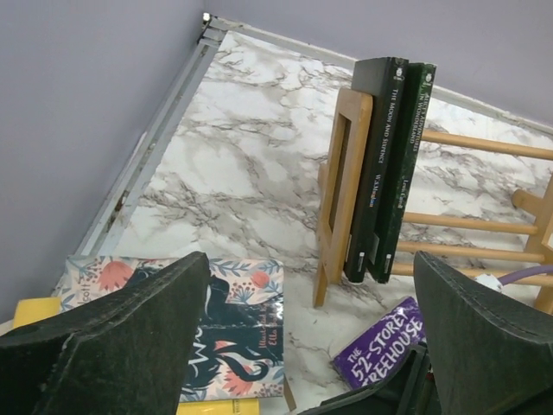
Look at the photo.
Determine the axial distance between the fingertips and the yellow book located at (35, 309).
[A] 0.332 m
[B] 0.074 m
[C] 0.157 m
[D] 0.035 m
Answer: [B]
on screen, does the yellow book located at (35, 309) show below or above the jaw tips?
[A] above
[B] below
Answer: [B]
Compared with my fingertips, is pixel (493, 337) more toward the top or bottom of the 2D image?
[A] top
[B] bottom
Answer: [B]
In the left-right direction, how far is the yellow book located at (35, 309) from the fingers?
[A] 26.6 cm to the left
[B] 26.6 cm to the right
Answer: [A]
